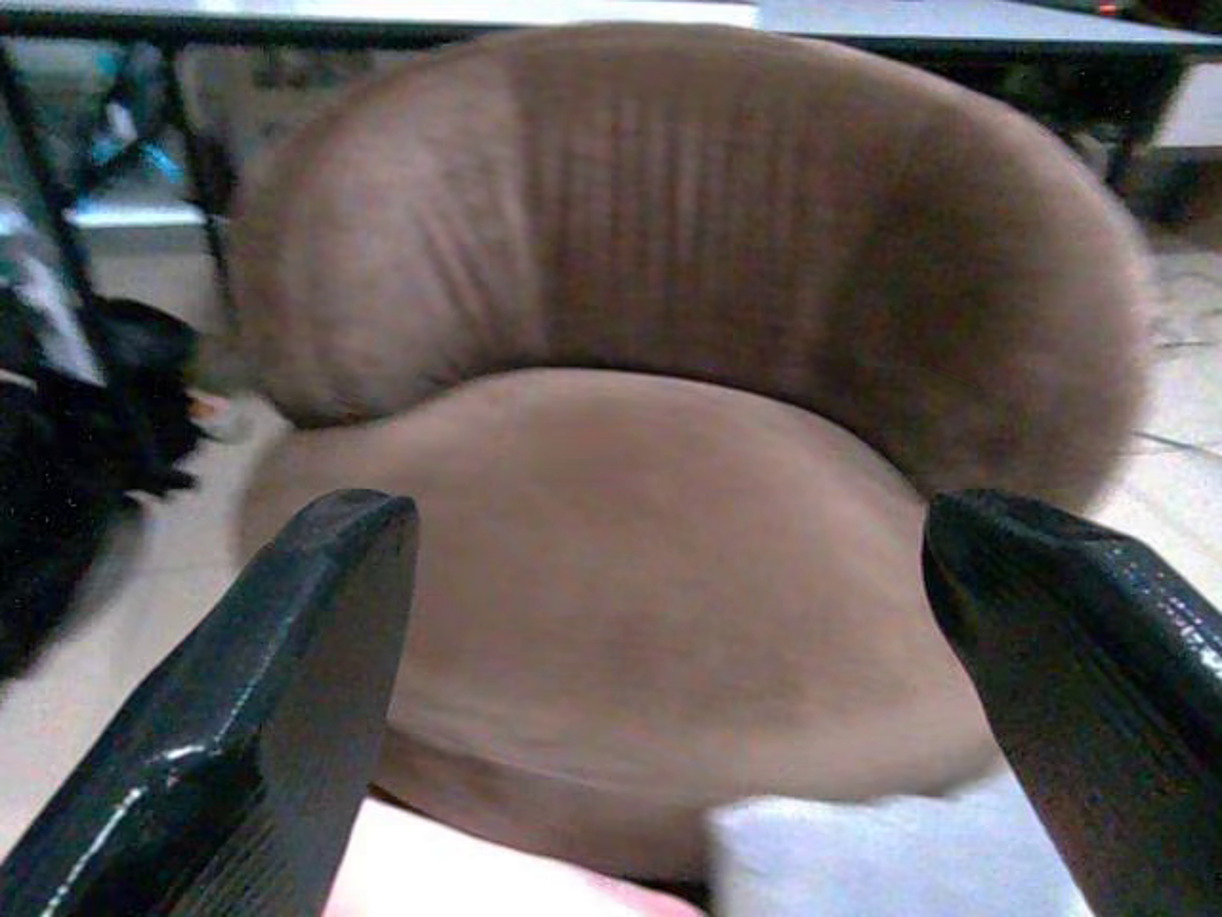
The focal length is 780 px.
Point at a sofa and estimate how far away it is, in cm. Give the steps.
Location: (650, 516)
Edge pixels: (270, 452), (1119, 452)
Size in the image = 1119 - 270 = 849 px
Real size ≈ 76.1 cm
Distance = focal length × real size / size in the image = 780 × 76.1 / 849 = 69.9 cm
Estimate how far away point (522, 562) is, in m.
0.602
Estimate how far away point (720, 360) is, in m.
0.877
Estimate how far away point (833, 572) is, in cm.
61.5
